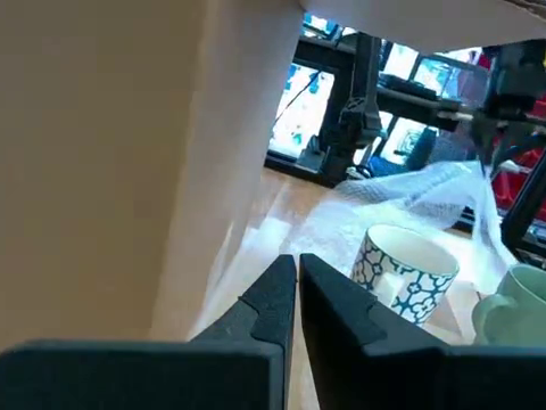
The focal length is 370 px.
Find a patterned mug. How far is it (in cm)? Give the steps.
Location: (405, 268)
Edge pixels: (361, 244), (442, 294)
Span in the image = √((442 − 361)² + (294 − 244)²) = 95 px
Physical span ≈ 7.8 cm
Depth = focal length × physical span ÷ span in the image = 370 × 7.8 ÷ 95 = 30.4 cm
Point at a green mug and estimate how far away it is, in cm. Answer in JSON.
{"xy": [542, 313], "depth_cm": 31.5}
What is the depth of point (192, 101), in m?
0.147
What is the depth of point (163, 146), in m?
0.155
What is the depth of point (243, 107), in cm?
22.4
